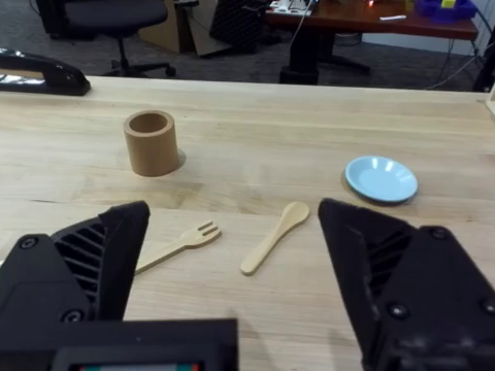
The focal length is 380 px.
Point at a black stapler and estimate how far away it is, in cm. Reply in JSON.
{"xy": [26, 72], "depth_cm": 59.7}
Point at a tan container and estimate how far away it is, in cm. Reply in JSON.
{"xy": [150, 133], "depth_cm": 45.3}
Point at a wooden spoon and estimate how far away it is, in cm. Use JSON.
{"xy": [296, 210], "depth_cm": 40.5}
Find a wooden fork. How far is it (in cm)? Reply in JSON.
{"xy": [202, 235], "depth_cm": 37.6}
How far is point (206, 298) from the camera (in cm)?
32.3
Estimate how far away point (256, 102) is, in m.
0.59
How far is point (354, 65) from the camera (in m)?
2.62
